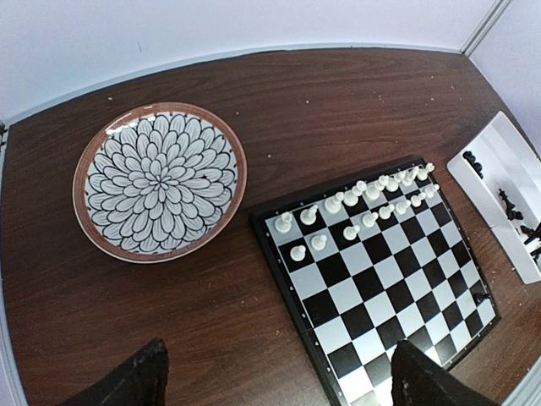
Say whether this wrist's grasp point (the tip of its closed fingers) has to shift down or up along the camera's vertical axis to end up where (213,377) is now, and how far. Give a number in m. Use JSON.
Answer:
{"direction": "down", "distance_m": 0.119}

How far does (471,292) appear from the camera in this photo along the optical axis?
321 mm

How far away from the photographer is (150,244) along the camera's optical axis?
283 mm

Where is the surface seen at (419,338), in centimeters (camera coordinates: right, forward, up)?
(16.8, 28.7, -15.1)

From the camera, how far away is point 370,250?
0.321m

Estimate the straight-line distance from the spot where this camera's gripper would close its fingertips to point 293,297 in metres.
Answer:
0.198

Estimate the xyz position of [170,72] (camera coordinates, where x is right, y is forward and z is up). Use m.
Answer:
(-0.174, 0.401, 0.225)

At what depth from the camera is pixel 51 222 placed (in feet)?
0.928

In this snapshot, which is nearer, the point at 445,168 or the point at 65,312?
the point at 65,312

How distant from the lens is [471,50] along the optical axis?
0.636m

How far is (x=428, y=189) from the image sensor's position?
365mm

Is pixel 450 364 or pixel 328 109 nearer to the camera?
pixel 450 364

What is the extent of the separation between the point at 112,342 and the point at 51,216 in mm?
180

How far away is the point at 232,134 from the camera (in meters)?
0.325

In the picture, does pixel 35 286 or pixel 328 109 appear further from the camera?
pixel 328 109

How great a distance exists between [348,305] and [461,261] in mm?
188

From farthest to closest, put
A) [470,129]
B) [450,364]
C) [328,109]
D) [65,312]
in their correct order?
[470,129]
[328,109]
[450,364]
[65,312]

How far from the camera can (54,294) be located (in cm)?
25.3

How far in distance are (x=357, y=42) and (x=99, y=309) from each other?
653 millimetres

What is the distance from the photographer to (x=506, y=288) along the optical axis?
0.353m

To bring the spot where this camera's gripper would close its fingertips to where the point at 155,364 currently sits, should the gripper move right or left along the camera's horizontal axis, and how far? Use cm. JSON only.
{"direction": "left", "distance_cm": 4.3}

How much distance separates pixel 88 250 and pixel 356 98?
454 millimetres

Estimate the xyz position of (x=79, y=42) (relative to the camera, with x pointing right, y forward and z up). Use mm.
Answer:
(-298, 302, 253)

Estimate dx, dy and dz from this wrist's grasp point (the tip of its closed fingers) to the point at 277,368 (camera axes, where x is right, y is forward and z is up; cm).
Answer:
(-0.1, 17.7, -11.3)

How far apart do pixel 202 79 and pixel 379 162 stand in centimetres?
30.0

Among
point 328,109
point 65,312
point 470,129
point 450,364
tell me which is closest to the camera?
point 65,312

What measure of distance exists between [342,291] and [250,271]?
0.103m
